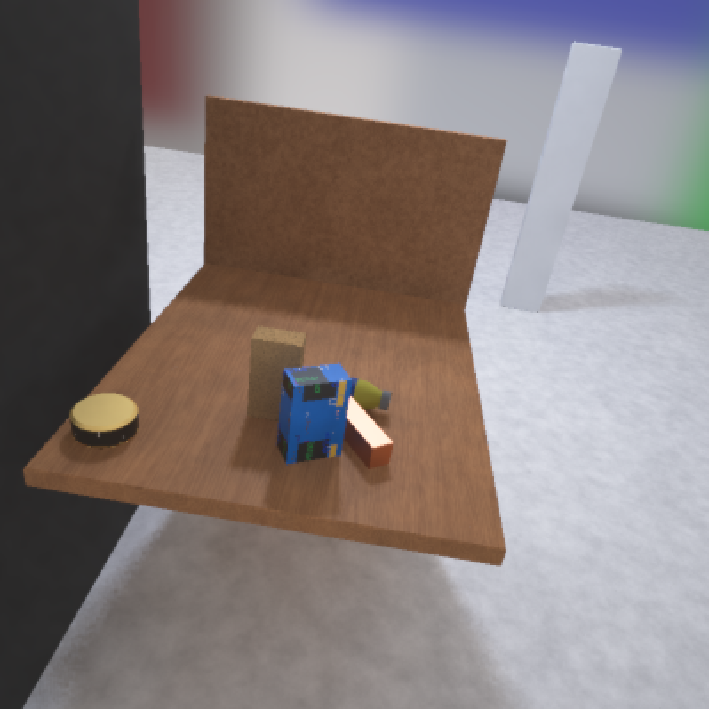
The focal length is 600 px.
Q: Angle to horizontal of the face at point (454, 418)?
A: 0 deg.
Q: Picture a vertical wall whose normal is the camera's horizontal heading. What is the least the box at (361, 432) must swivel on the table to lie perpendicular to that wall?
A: 34 deg.
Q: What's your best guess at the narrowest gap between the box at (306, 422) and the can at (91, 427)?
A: 7 in.
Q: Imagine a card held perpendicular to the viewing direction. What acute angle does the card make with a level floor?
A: 61 deg.
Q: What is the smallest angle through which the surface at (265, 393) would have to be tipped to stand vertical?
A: 0 deg.
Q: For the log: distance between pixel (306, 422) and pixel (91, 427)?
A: 11 in.
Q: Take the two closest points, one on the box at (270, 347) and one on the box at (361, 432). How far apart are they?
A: 2 in.
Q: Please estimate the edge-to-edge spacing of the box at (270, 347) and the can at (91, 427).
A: 6 in.
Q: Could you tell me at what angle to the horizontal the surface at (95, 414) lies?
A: 0 deg.
